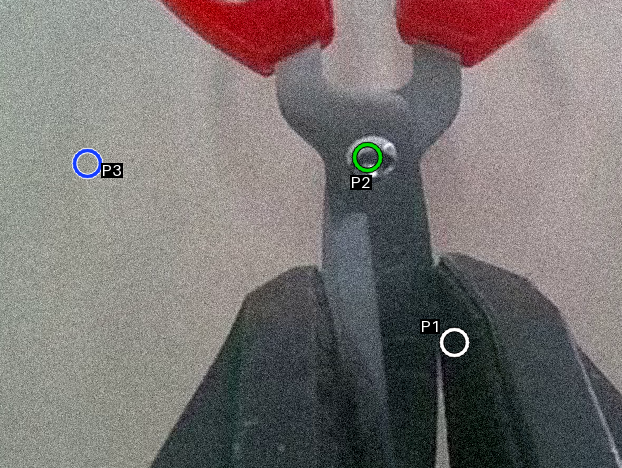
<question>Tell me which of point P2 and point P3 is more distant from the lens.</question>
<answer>point P3</answer>
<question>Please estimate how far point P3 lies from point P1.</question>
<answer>0.13 m</answer>
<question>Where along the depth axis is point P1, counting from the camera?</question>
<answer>0.08 m</answer>
